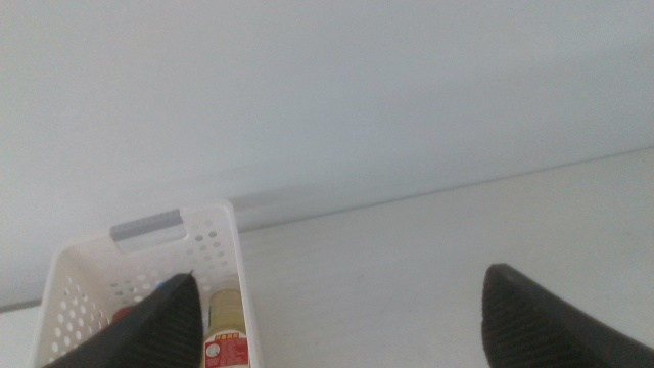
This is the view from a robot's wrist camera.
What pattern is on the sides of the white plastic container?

Its sides are dotted with rows of small holes.

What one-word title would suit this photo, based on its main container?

Basket

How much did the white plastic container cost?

The photo can't tell.

Which is farther from the spot the photo was taken from, the spot at pixel x=540, y=332 or the point at pixel x=225, y=329? Reply in plain English.

That would be the point at pixel x=225, y=329.

Depth of the spot at pixel x=365, y=295 from the viewer, in millimeters? Reply in plain English.

Its depth is about 570 mm.

